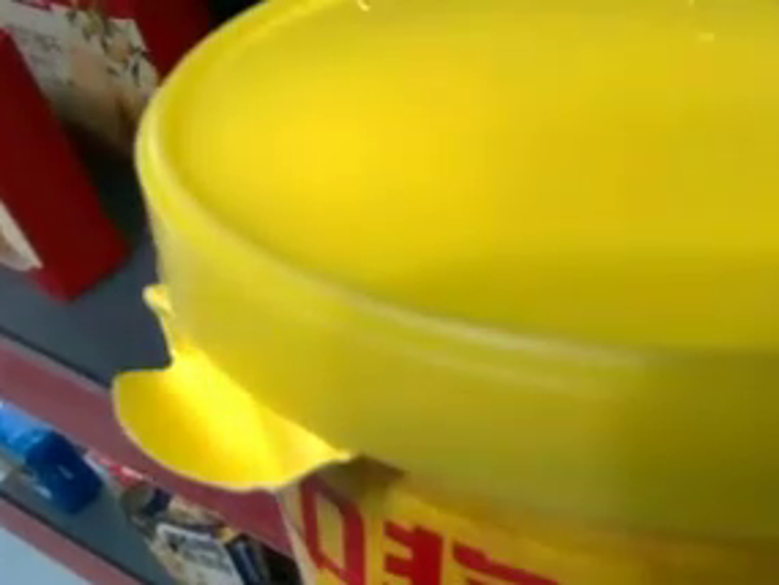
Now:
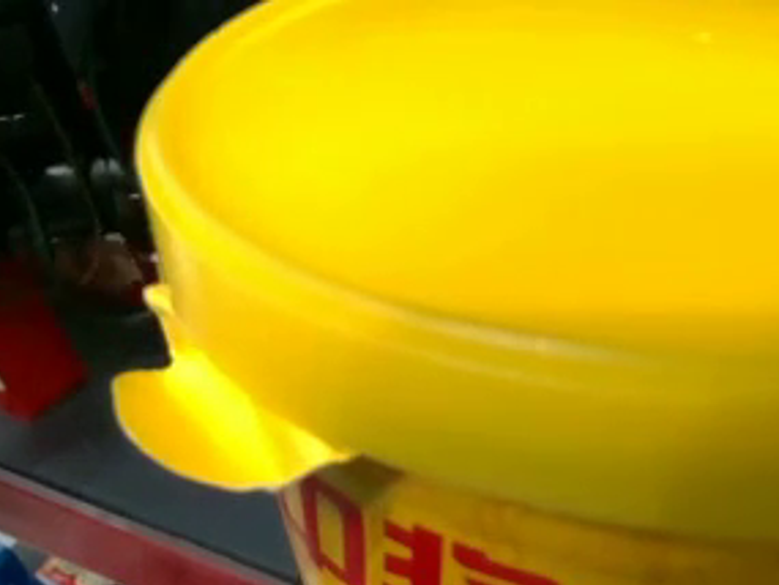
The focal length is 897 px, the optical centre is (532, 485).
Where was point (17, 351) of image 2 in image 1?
[52, 226]
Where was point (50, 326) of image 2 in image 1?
[90, 200]
